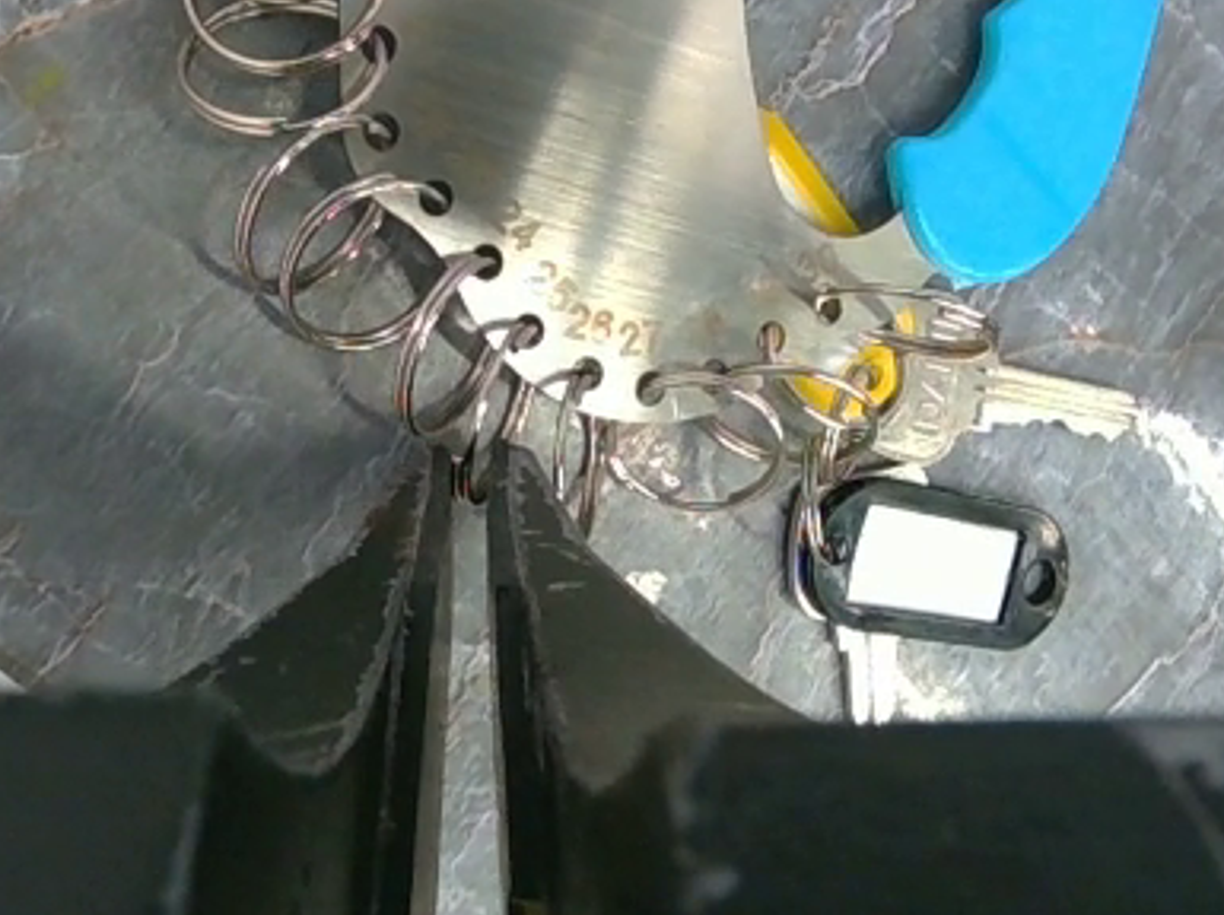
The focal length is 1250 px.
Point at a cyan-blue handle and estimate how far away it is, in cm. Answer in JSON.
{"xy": [996, 189], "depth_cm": 17.1}
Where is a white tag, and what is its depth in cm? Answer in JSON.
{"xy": [920, 567], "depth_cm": 17.8}
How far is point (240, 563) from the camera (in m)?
0.148
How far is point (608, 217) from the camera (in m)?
0.154
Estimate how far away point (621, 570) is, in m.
0.165
